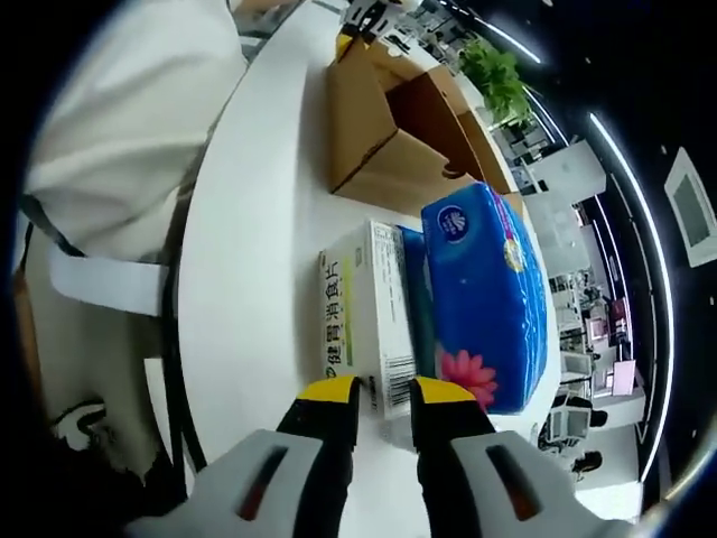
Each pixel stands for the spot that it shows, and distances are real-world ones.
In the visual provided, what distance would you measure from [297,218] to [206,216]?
0.242 feet

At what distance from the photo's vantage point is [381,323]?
4.89 inches

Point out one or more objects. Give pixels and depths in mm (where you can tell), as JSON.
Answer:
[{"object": "soft blue tissue pack", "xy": [487, 291], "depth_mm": 114}, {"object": "white carton", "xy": [359, 319], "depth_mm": 135}, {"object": "box", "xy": [431, 123], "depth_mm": 298}, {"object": "potted plant", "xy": [493, 73]}]

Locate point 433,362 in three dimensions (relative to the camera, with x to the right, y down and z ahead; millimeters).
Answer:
(35, 56, 136)

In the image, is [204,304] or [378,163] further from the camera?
[378,163]

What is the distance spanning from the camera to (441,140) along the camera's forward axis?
285mm

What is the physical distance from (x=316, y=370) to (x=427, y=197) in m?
0.192

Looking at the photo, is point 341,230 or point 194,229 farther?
point 341,230

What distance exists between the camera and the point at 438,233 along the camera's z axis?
138 mm

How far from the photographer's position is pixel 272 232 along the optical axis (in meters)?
0.163

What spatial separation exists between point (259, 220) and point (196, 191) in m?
0.057

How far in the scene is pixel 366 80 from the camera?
180mm

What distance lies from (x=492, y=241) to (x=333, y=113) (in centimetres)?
24.0

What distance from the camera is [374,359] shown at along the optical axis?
0.121 metres

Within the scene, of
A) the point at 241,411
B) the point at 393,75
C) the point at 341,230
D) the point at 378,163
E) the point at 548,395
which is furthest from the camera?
the point at 548,395

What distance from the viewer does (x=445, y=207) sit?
0.136m

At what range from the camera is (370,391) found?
12.0 centimetres

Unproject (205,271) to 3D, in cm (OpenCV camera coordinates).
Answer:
(-11.0, -0.1, 12.3)
